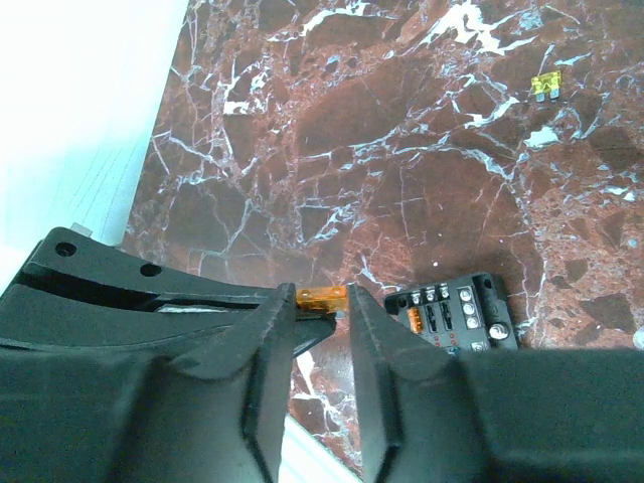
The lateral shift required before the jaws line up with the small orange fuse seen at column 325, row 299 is 0.6 cm to the right.
